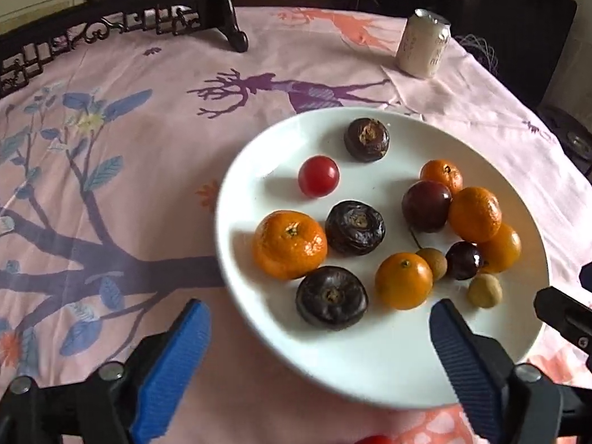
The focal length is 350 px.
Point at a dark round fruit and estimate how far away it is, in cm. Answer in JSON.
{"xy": [332, 299], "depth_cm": 19.3}
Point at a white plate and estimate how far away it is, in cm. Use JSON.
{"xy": [385, 363], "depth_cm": 19.4}
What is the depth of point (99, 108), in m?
0.303
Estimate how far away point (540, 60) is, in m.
1.159
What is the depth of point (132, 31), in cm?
43.0
